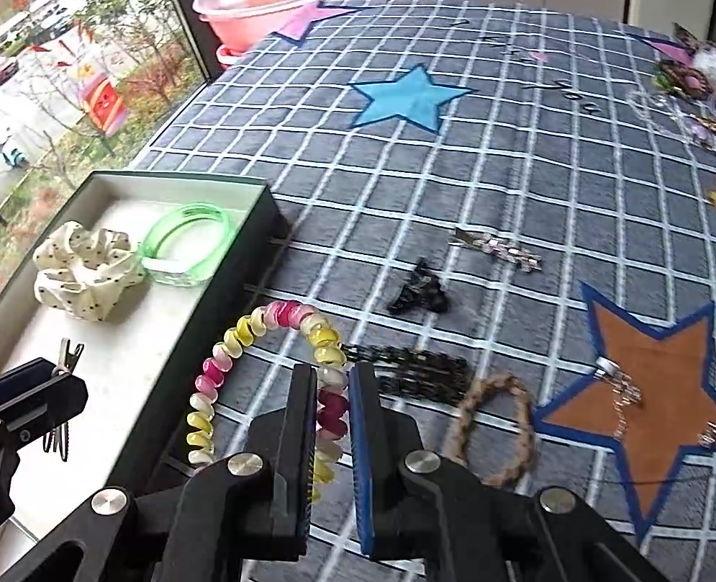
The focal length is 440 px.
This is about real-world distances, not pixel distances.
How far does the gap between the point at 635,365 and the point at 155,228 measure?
1.187 ft

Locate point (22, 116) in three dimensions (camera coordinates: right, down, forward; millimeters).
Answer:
(-770, -396, 746)

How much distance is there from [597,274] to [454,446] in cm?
15.1

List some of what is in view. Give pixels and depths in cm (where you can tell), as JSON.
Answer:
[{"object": "silver clip", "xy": [499, 248], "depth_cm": 28.4}, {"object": "black beaded clip", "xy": [413, 370], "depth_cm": 24.6}, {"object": "checked cloth", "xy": [557, 179], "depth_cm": 31.9}, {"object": "brown star", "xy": [649, 404], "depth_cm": 21.2}, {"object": "braided tan band", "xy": [492, 428]}]

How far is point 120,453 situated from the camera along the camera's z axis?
0.205 m

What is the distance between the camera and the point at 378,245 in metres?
0.309

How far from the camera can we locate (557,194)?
31.0cm

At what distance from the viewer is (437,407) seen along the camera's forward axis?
23.7 cm

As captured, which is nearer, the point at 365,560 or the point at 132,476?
the point at 365,560

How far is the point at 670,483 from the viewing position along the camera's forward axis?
0.183 metres

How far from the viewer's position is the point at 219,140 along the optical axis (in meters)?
0.420

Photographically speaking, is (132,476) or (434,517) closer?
(434,517)

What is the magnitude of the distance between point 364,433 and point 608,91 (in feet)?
1.506

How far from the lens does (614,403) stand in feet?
0.713

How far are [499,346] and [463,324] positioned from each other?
0.026m

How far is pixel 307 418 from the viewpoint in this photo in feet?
0.315

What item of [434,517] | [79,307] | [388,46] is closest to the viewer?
[434,517]

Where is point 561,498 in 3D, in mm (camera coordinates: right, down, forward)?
(35, 36, 65)
